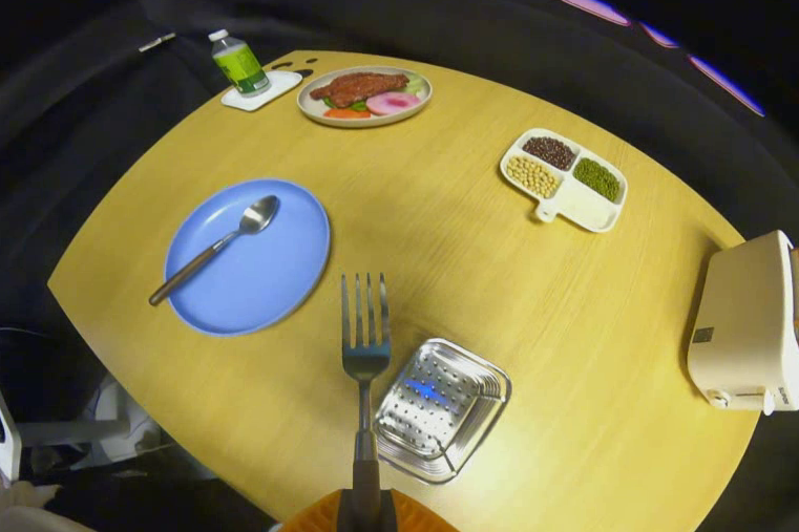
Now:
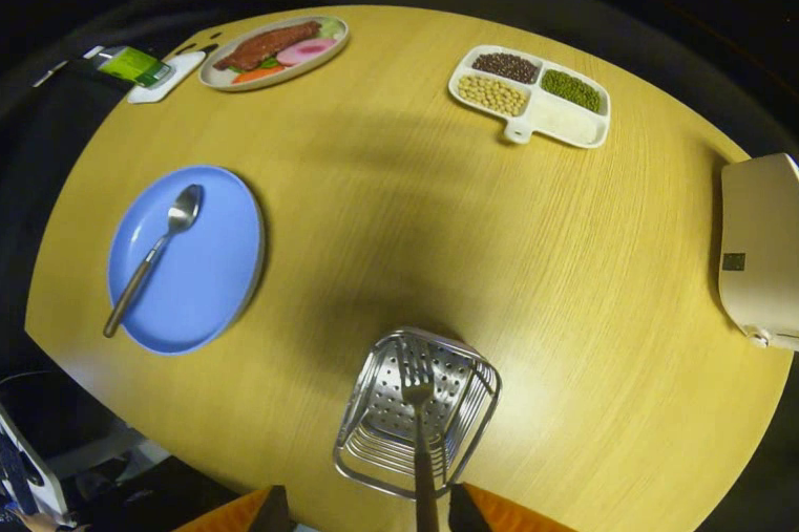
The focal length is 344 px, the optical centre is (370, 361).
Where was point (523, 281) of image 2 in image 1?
[526, 331]
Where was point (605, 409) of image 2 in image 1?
[577, 447]
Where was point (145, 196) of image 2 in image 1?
[225, 192]
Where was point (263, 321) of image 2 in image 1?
[304, 325]
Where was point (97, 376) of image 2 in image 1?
[116, 342]
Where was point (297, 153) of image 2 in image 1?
[369, 195]
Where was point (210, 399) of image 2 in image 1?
[231, 384]
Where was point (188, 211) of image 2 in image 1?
[263, 216]
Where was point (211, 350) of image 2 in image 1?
[250, 340]
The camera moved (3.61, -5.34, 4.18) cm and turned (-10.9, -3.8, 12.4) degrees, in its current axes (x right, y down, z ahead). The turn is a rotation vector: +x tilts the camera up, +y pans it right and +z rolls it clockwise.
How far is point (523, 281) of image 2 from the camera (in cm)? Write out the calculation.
In image 1: (526, 331)
Lens distortion: too large to triangulate
Estimated depth ≈ 24.8 cm
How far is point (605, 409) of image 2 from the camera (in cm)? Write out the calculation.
In image 1: (577, 447)
Lens distortion: too large to triangulate
Estimated depth ≈ 24.6 cm
